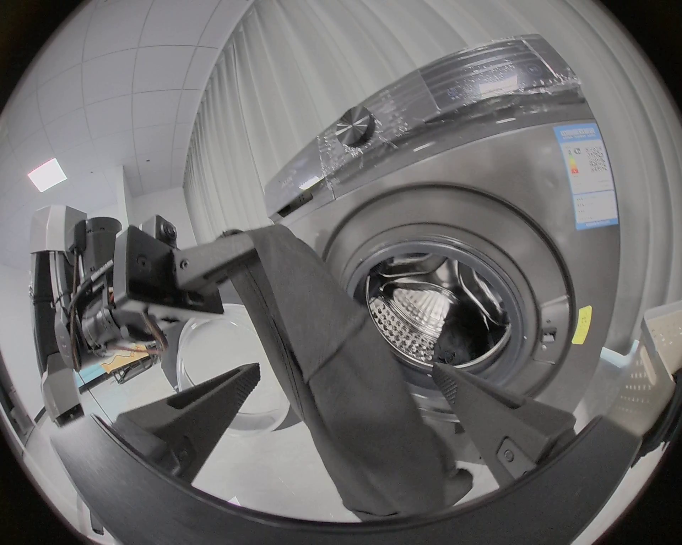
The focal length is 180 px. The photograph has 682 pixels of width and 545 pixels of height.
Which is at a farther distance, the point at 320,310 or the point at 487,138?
the point at 487,138

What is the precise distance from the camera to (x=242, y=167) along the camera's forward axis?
1.204 m

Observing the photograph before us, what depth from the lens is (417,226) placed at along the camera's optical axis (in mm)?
241

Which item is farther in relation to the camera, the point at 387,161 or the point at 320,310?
the point at 387,161

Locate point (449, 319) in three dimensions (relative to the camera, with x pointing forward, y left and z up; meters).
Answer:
(0.530, -0.346, -0.150)

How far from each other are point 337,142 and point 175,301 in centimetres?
29.1

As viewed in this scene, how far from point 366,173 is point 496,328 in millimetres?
563

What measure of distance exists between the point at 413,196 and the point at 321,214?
166mm

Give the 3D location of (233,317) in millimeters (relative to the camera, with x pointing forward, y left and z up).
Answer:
(337, 219, -92)

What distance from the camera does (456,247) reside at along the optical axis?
0.211 m

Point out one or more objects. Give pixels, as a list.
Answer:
- garment (334,341)

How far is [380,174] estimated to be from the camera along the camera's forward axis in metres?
0.232

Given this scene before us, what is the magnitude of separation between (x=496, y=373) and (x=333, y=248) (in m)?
0.358

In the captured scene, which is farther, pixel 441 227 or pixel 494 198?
pixel 441 227

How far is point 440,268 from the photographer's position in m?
0.502

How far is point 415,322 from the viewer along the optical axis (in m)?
0.604

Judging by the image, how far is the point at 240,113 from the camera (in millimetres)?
1045

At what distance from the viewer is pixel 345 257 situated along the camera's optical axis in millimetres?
342
